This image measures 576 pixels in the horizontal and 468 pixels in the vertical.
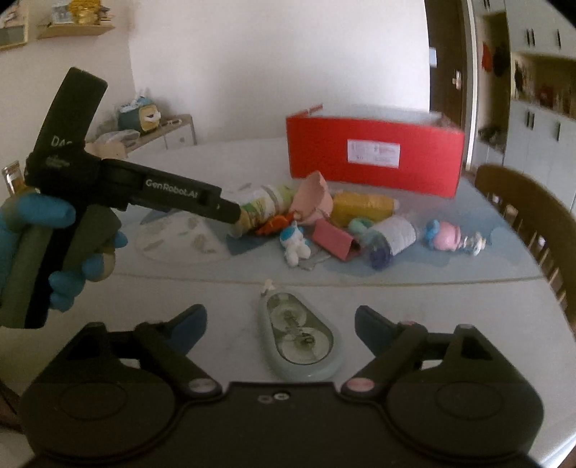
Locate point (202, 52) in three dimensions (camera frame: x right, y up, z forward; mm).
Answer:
(-410, 984, 1062)

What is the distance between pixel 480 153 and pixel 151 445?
10.097 ft

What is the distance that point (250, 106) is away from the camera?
1224mm

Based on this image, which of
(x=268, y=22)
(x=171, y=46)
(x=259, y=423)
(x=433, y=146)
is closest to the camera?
(x=259, y=423)

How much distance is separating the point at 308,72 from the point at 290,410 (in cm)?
135.3

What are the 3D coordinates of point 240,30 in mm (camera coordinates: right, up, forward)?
(-206, 1044, 986)

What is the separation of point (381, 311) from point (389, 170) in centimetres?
24.2

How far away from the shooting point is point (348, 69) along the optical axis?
1.05m

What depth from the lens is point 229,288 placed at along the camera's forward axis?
0.24 m

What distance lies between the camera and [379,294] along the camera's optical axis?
0.22 m

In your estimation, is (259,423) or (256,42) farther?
(256,42)

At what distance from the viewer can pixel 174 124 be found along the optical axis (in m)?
1.18

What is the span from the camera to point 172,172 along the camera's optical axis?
577 millimetres

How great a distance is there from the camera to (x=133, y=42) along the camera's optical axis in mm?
1015

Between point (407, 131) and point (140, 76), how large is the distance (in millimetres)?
1517

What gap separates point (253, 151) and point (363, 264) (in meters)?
0.48

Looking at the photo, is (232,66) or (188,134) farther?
(188,134)

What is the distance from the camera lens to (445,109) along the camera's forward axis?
7.229 feet

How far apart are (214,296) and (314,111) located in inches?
18.14

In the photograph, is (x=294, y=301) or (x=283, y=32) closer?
(x=294, y=301)

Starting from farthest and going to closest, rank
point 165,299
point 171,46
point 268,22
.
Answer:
point 171,46 > point 268,22 > point 165,299

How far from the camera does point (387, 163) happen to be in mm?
359

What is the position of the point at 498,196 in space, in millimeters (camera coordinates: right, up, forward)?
(437, 100, 408)
